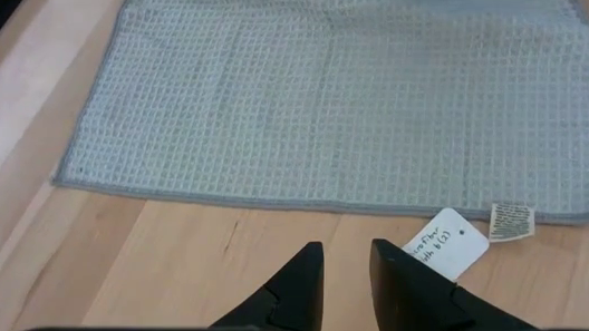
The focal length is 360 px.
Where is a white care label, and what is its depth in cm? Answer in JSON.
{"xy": [512, 224], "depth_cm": 22.6}
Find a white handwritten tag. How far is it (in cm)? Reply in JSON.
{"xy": [447, 245], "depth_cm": 22.7}
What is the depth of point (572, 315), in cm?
20.5
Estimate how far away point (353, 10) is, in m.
0.295
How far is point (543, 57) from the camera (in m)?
0.259
